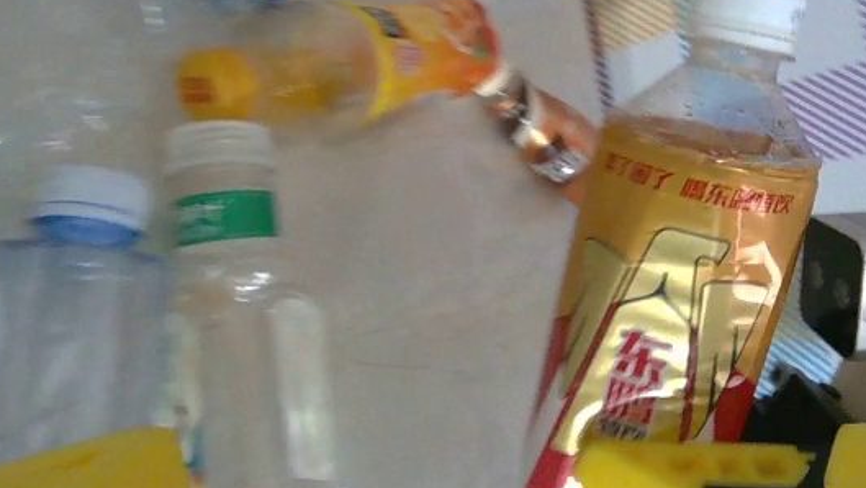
- A person faces the camera. To push the orange bottle at pixel (338, 63) toward the gold-and-red labelled bottle at pixel (691, 266), which way should they slide it, their right or left?
- Left.
- If you crop this photo from the top edge downward, is the green label at pixel (226, 216) the last of the two to be cut away, compared with the orange bottle at pixel (338, 63)?
- Yes.
- If this photo were converted to a disparity image with closer points shown lighter, which would be darker, the orange bottle at pixel (338, 63) or the blue cap at pixel (90, 228)?
- The orange bottle.
- Which half of a non-mirrored copy of this photo contains the green label at pixel (226, 216), left or right?
- Left.
- If a scanner swept across the photo starting from its left edge, which would it reach first, the blue cap at pixel (90, 228) or the green label at pixel (226, 216)?
- The blue cap.
- Two claims: the orange bottle at pixel (338, 63) is to the left of the gold-and-red labelled bottle at pixel (691, 266), or the orange bottle at pixel (338, 63) is to the right of the gold-and-red labelled bottle at pixel (691, 266), from the camera's view. Which direction appears in the false claim: right or left?
- Right.
